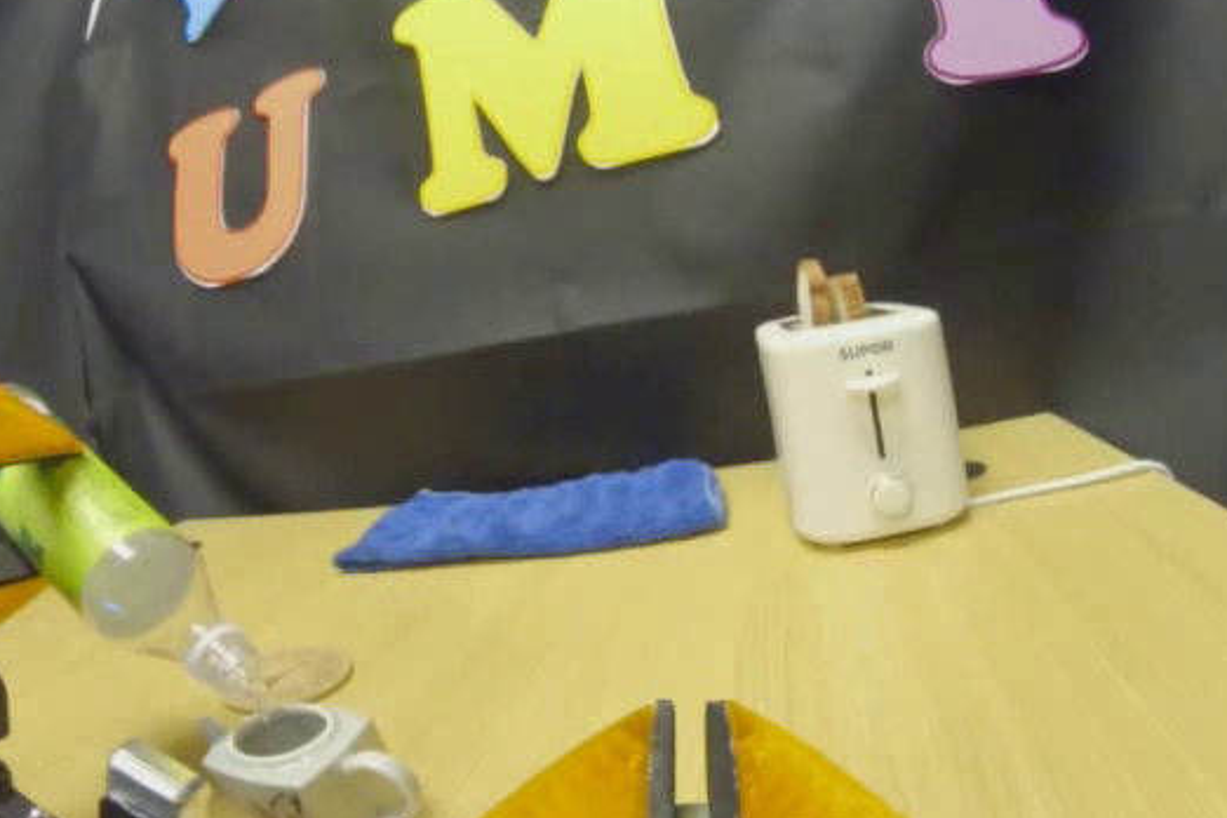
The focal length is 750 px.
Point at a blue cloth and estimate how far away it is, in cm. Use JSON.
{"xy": [537, 513], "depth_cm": 65.3}
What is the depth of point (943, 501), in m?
0.479
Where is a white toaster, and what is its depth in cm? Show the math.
Position in the image: (866, 419)
Opposite edges: (776, 438), (952, 406)
Apparent span = √((952 - 776)² + (438 - 406)²) = 179 px
True span ≈ 11.9 cm
Distance from the camera = focal length · true span / apparent span = 750 · 11.9 / 179 = 49.9 cm
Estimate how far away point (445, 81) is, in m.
0.784
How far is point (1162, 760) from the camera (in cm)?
19.5
